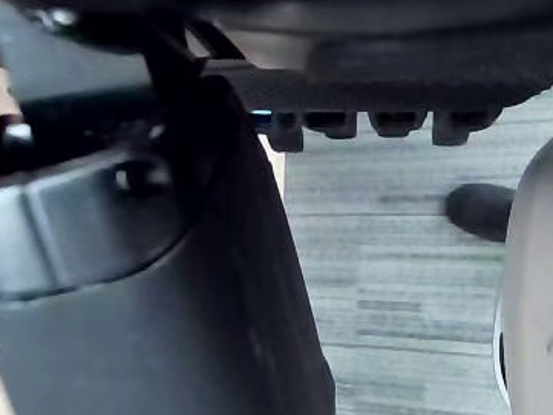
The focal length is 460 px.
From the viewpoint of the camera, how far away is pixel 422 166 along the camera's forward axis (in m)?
0.556

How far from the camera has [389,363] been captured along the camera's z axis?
0.558 m

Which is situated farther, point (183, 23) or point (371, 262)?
point (371, 262)

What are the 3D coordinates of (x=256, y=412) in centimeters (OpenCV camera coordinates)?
(-0.3, 2.8, 6.2)

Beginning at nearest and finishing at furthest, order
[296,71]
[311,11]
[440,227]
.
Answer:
[311,11], [296,71], [440,227]

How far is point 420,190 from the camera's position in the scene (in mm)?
555

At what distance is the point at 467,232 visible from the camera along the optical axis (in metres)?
0.520

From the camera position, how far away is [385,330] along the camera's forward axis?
56.3cm

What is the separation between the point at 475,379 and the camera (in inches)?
20.07

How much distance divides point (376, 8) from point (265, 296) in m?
0.038

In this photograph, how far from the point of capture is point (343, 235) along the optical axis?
59.7 cm

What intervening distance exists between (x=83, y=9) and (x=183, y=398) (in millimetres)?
45

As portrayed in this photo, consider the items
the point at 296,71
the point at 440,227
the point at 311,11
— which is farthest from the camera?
the point at 440,227

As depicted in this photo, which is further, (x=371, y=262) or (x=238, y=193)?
(x=371, y=262)

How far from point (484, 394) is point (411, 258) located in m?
0.179

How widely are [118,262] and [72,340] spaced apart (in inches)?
0.47

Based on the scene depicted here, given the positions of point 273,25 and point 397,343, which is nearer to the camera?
point 273,25

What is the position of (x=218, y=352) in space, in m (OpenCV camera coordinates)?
(-0.007, 0.018, 0.057)

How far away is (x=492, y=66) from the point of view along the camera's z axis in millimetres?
57

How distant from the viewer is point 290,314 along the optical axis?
2.68 inches

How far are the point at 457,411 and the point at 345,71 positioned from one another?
0.564 metres

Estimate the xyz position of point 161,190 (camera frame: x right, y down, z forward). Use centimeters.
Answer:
(-1.2, -0.2, 5.2)

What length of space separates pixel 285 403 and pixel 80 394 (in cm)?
2.7
